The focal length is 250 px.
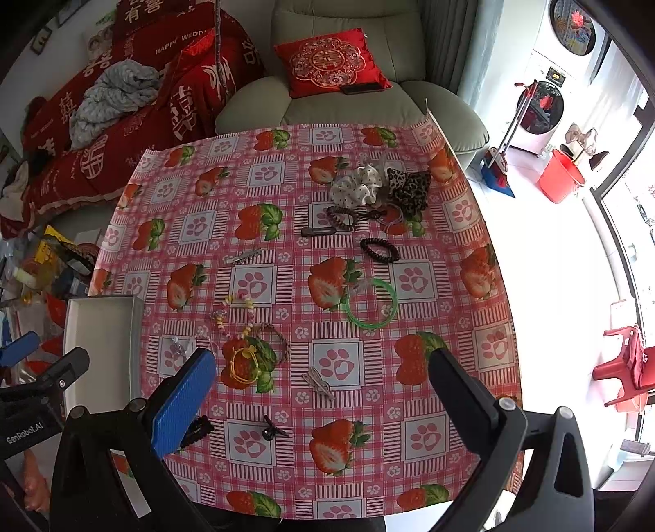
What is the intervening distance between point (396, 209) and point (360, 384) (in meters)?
0.305

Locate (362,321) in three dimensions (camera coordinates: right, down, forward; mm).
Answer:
(60, 61, 364)

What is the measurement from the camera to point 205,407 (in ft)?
1.045

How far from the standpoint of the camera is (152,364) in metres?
0.342

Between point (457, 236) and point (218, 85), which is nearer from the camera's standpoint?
point (457, 236)

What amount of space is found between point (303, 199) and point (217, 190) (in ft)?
0.624

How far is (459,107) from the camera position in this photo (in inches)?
26.85

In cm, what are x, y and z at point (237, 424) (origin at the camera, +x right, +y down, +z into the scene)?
(-12.2, 21.2, 31.0)

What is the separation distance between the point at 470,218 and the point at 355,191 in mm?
215

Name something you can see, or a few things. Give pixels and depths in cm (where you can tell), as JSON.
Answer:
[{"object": "pink strawberry-and-paw tablecloth", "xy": [414, 282], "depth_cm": 38.4}, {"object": "black coil hair tie", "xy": [379, 249]}, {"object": "yellow elastic", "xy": [244, 364], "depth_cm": 34.4}, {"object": "pastel bead bracelet", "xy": [238, 315]}, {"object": "silver clip", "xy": [244, 257], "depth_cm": 40.3}, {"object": "leopard scrunchie", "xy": [409, 184], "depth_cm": 41.1}]

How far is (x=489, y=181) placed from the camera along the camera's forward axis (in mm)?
1186

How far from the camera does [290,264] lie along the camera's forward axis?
1.324ft

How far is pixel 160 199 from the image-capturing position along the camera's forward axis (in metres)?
0.483

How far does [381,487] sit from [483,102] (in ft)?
4.605

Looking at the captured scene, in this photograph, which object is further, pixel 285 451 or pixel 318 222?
pixel 318 222

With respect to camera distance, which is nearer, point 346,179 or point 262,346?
point 262,346

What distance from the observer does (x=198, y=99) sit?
2.404 ft

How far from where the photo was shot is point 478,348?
0.332 meters
